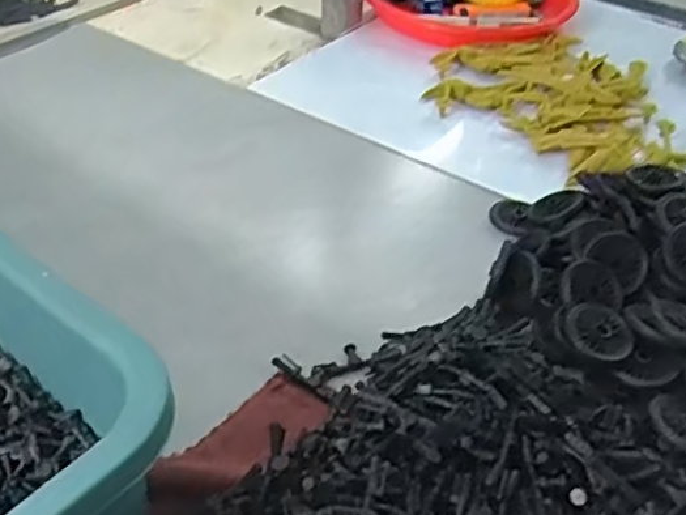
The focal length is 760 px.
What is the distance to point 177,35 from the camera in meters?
0.750

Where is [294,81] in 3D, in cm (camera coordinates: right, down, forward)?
(-4.5, -16.3, 69.8)

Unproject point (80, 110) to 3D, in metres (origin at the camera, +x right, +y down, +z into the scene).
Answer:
(-0.211, -0.118, 0.607)

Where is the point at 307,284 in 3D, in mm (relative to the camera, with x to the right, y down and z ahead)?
(-22, 16, 468)

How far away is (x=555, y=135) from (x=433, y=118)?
0.331 feet

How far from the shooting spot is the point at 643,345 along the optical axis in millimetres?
406

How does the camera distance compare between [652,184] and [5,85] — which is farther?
[5,85]

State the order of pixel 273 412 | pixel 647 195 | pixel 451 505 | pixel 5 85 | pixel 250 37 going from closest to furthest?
pixel 451 505
pixel 273 412
pixel 647 195
pixel 5 85
pixel 250 37

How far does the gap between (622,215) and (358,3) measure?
390mm

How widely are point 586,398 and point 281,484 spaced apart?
0.161m

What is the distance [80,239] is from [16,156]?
10.6cm

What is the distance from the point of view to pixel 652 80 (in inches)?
30.84

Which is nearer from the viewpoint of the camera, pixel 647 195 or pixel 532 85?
pixel 647 195

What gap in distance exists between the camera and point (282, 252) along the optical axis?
48.8cm

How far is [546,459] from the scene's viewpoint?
0.335m

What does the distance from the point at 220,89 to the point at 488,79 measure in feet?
0.784

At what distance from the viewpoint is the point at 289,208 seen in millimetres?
522

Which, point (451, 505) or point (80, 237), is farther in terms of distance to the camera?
point (80, 237)

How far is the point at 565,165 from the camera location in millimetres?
572

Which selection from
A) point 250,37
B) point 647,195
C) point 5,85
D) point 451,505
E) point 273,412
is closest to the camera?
point 451,505

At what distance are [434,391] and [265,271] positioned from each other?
151mm

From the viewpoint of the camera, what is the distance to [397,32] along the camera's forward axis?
76.9 centimetres

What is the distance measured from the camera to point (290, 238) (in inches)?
19.57
